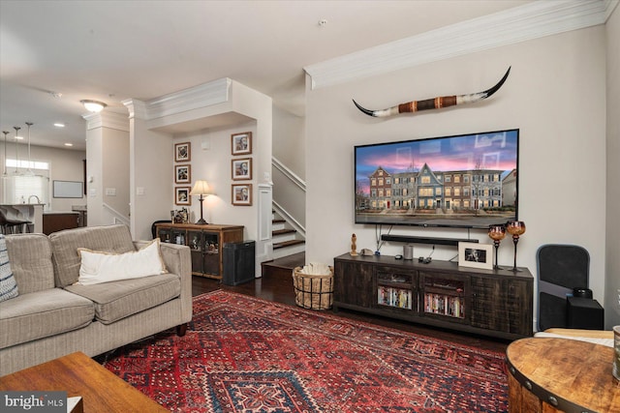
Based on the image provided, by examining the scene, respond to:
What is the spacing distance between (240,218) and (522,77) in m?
3.71

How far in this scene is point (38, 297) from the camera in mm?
2008

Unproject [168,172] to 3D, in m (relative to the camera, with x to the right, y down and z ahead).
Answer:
(-2.43, -0.58, 5.48)

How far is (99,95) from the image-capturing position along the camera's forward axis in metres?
4.67

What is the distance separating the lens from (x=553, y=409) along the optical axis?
40.3 inches

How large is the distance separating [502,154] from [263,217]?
10.1 feet

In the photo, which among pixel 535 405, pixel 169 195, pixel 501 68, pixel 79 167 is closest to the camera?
pixel 535 405

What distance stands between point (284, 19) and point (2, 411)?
9.62ft

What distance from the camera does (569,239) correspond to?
8.26 ft

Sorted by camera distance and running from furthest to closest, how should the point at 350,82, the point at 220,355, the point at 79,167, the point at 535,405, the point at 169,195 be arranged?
the point at 79,167 > the point at 169,195 > the point at 350,82 > the point at 220,355 > the point at 535,405

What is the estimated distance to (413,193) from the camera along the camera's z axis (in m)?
3.05

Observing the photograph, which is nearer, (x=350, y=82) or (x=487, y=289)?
(x=487, y=289)

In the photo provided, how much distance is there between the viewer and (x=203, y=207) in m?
5.20

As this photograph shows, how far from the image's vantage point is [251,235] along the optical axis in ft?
15.2

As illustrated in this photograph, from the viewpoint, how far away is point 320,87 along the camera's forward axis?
369 centimetres

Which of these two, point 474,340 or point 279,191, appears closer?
point 474,340

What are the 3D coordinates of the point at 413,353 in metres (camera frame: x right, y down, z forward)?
(0.73, 1.04, 2.26)

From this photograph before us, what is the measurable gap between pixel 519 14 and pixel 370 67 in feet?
4.31

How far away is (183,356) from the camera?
2193mm

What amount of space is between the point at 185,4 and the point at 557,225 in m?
3.44

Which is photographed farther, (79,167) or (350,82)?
(79,167)

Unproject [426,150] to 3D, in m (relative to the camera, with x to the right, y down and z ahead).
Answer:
(1.08, -0.52, 2.97)

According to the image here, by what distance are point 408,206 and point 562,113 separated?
139cm
